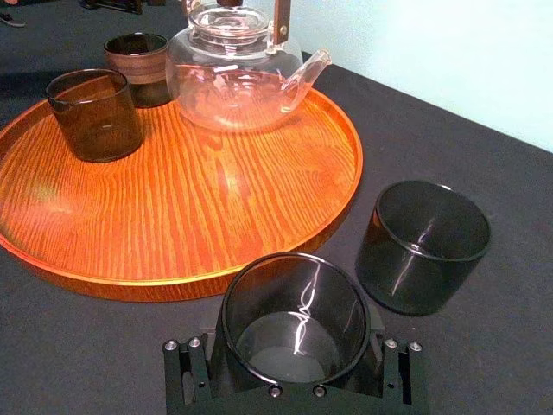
(1) Quick one: depth of the point at column 193, row 101? Measure in meters.
Solution: It's 0.327 metres away.
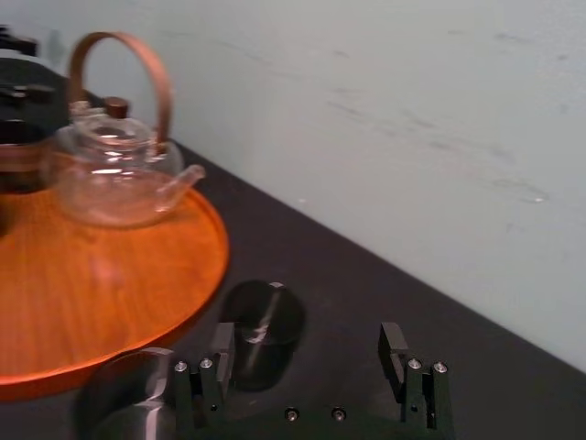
(2) Quick one: depth of the round orange-brown tray at column 111, row 293? Measure in meters.
Solution: It's 0.315 metres away.
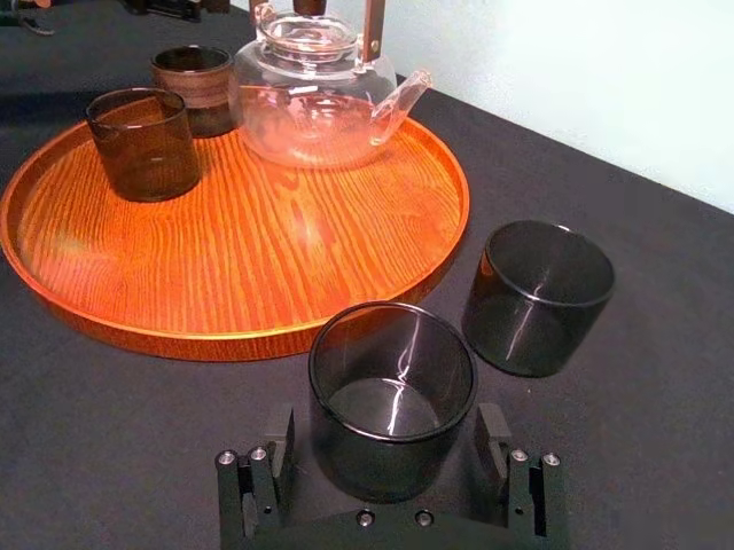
(3) Quick one: depth of the point at column 85, row 157? Measure in meters.
Solution: It's 0.373 metres away.
